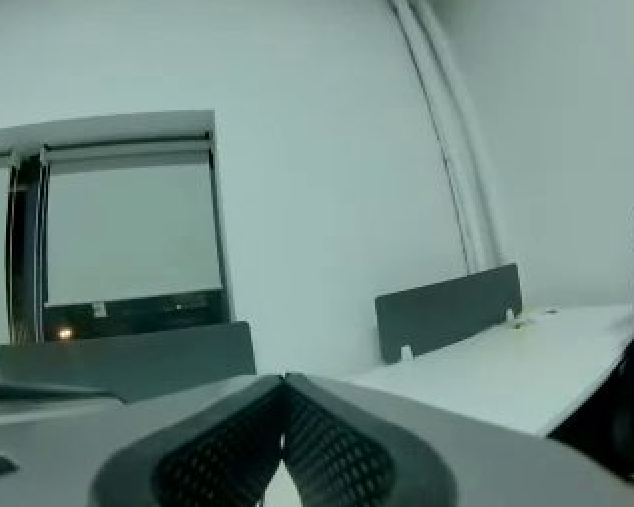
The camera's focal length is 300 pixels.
the grey divider near x=447, y=314 depth estimate ... 44.5 inches
viewer distance to the white desk near x=533, y=376 ... 27.5 inches
the surface at x=339, y=40 camera depth ... 51.0 inches
farther object (the surface at x=565, y=292 | the surface at x=308, y=332) ... the surface at x=565, y=292
range to the surface at x=140, y=146 ... 41.4 inches
